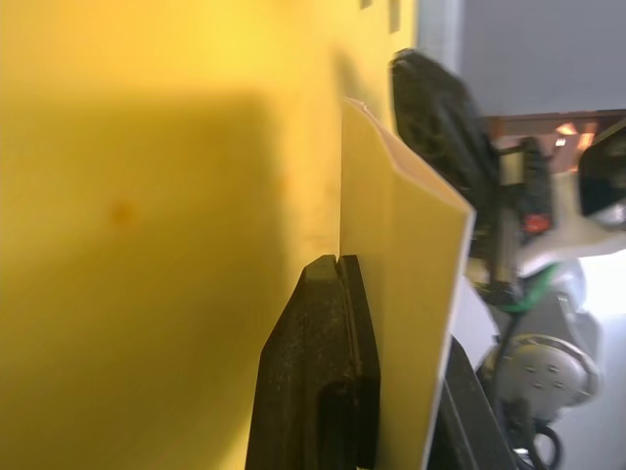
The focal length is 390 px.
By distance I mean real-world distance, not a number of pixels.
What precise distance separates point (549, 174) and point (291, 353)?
16.3 centimetres

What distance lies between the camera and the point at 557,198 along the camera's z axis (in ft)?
0.573

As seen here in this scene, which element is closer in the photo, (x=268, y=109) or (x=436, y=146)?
(x=268, y=109)

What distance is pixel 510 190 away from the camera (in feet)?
0.557

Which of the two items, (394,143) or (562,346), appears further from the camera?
(562,346)

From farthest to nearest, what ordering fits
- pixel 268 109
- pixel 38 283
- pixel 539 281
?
1. pixel 539 281
2. pixel 268 109
3. pixel 38 283

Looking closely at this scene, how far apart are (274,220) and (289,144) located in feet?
0.085

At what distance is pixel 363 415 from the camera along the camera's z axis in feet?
0.190

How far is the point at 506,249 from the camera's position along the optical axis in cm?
17.2

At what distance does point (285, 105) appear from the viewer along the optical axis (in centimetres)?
12.0

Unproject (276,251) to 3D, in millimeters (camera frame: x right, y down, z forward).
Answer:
(-11, 4, 119)

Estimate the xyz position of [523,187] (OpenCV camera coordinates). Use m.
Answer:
(0.093, -0.022, 0.167)

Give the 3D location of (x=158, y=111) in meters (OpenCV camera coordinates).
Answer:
(-0.030, -0.025, 0.075)

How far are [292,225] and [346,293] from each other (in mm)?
61

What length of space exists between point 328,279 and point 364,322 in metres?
0.013

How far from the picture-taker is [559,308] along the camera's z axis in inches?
9.31

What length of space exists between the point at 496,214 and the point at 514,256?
2.1 cm

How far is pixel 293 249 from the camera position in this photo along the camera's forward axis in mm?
132

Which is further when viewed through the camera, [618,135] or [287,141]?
[618,135]

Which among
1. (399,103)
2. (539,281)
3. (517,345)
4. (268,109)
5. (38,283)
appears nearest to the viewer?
(38,283)

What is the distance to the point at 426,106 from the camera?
0.144m

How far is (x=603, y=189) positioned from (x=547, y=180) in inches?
0.90

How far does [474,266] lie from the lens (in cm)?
19.3
